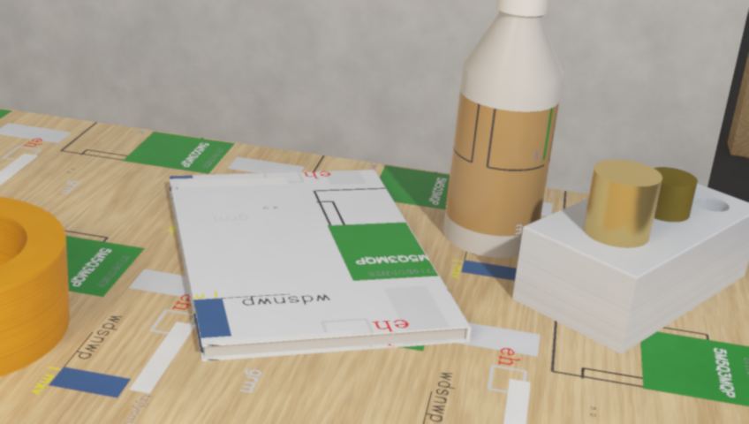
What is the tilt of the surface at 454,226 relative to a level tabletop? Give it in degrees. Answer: 90 degrees
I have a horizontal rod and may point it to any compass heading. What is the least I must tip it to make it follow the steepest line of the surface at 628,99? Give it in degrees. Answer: 90 degrees
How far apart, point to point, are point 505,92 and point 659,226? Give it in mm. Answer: 117 mm
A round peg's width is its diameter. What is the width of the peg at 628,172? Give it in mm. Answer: 37 mm
